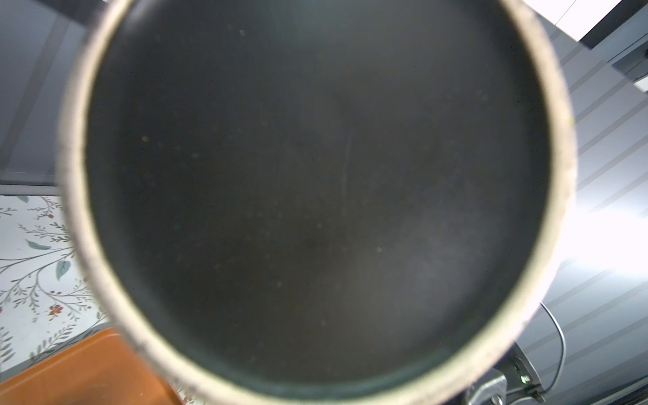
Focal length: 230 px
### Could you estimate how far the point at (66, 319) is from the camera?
around 311 mm

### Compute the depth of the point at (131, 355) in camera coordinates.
around 334 mm

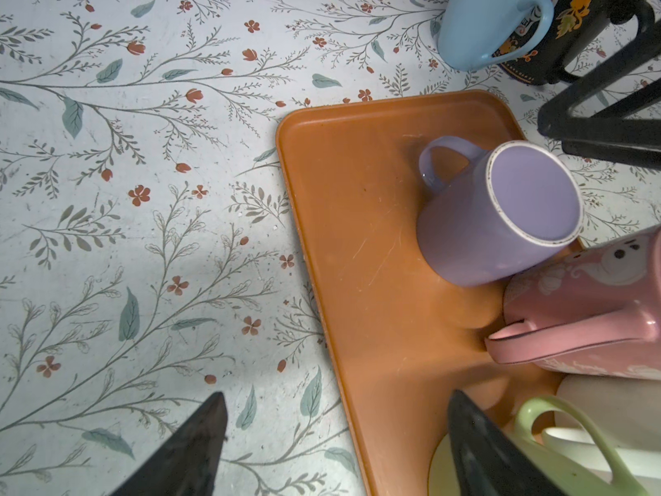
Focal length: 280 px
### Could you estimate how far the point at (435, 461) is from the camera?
around 197 mm

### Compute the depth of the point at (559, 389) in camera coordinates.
around 229 mm

